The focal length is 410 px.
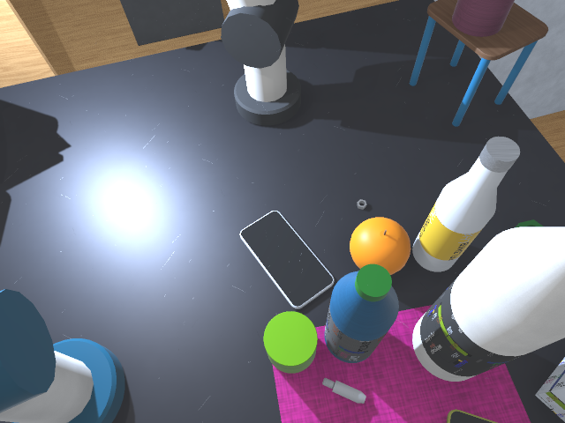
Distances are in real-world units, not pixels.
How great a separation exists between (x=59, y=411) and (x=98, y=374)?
6.2 centimetres

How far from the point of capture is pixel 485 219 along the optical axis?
1.463ft

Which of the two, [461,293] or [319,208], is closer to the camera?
[461,293]

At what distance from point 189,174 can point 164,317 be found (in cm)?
23.5

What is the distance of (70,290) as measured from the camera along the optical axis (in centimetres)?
57.5

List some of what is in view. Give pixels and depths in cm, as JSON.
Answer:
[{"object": "bottle", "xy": [464, 207], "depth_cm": 43.8}, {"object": "cylinder", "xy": [290, 342], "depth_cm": 47.7}, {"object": "plug", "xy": [345, 390], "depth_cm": 48.2}, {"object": "phone", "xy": [287, 259], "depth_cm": 57.6}]

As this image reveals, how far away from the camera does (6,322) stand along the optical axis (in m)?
0.328

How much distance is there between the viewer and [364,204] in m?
0.625

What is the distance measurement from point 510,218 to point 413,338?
9.60 inches

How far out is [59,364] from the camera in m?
0.419

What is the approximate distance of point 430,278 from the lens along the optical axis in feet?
1.843

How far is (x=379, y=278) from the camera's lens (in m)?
0.353

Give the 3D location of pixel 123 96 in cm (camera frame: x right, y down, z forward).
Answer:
(-29.6, -21.4, 76.4)

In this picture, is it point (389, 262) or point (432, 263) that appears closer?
point (389, 262)

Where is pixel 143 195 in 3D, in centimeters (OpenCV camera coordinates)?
(-22.0, -2.6, 65.1)

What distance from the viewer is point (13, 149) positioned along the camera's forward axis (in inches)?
27.94

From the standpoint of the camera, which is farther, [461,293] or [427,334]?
[427,334]

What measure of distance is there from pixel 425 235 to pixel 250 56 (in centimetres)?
35.3
